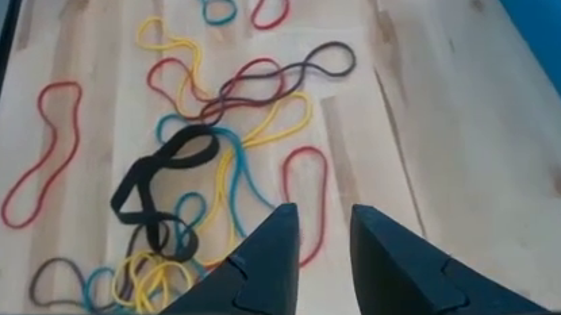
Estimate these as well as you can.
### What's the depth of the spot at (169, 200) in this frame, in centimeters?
32.8

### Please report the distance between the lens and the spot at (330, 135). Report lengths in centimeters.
30.8

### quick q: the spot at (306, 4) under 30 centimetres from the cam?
No.

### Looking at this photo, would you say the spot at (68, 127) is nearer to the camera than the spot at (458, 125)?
No.

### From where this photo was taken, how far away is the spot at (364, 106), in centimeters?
30.9

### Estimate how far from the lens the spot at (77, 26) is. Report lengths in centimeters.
45.9

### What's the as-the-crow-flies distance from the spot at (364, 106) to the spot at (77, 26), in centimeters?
32.4

